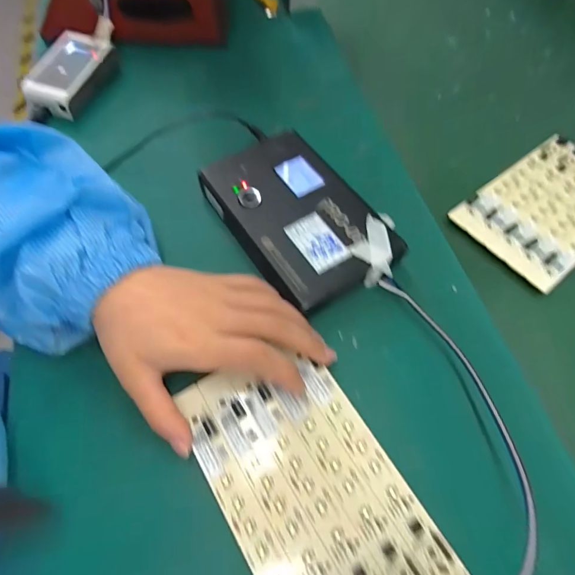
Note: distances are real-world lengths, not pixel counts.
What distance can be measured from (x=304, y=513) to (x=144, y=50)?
0.51 metres

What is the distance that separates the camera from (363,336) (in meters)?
0.27

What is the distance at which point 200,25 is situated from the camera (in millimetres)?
438

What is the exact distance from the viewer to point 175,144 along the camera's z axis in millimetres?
343

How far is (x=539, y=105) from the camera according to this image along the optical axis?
1.498ft

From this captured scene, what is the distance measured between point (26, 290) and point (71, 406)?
8.4 cm

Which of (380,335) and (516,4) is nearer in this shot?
(380,335)

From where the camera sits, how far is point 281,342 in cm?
23.8

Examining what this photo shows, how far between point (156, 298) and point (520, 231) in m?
0.31

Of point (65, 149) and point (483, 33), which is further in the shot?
point (483, 33)

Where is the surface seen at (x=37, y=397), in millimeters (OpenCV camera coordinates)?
(-165, 72, 243)

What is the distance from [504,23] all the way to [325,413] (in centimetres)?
58.9

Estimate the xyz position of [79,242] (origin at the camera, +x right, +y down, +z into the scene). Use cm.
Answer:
(-12.9, -2.8, 23.0)

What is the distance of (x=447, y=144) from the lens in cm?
45.5

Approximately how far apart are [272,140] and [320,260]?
13.3cm

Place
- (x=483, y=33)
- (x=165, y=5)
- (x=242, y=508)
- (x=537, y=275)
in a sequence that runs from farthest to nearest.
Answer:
1. (x=483, y=33)
2. (x=165, y=5)
3. (x=537, y=275)
4. (x=242, y=508)

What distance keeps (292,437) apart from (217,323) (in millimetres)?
86

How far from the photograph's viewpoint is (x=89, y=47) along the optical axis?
0.39 m

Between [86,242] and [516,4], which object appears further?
[516,4]

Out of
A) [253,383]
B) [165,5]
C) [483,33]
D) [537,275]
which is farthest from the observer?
[483,33]

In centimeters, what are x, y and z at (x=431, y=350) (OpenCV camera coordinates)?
(10.1, 4.4, 26.6)

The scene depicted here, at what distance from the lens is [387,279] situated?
28.4cm

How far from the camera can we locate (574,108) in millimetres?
447
